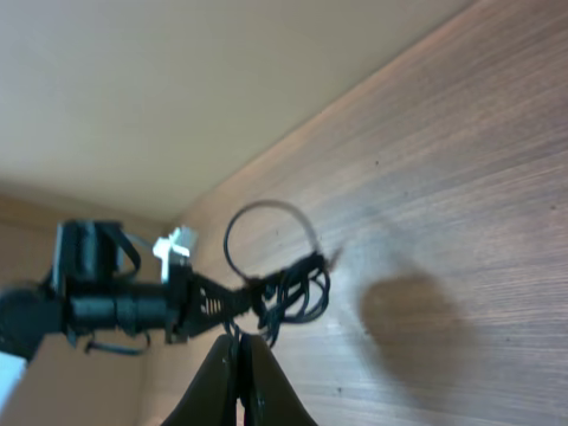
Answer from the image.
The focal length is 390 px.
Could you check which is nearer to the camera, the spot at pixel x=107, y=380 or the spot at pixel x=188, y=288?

spot at pixel x=188, y=288

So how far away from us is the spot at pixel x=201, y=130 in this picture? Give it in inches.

29.9

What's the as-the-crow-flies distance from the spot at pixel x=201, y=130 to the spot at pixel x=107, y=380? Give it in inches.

28.5

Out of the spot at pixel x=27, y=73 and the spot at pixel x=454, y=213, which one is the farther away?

spot at pixel x=27, y=73

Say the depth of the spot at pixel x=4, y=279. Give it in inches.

36.2

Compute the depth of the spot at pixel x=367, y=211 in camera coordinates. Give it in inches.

21.7

